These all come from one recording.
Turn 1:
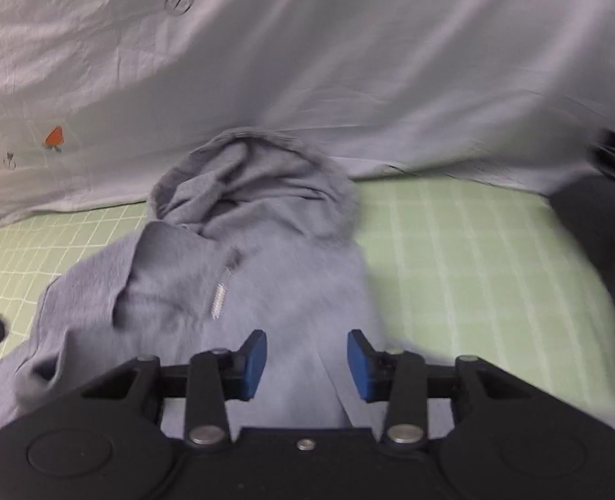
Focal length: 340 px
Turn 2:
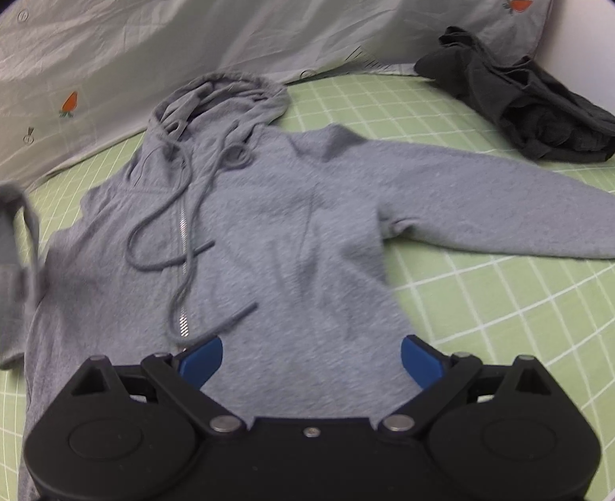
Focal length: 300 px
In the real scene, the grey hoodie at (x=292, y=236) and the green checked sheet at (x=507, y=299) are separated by 17.4 centimeters, point to point.
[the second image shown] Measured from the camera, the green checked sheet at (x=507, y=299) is 18.4 centimeters away.
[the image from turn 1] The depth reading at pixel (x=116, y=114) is 34.9 centimeters.
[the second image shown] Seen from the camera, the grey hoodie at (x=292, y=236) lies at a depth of 22.7 centimeters.
